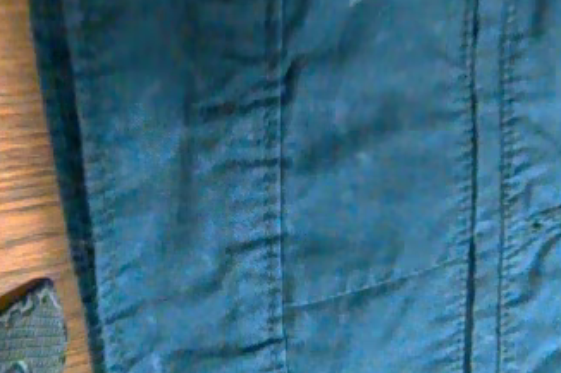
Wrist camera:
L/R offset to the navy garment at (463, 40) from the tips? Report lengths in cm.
3.9 cm right
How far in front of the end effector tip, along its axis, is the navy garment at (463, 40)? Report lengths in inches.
3.6 in
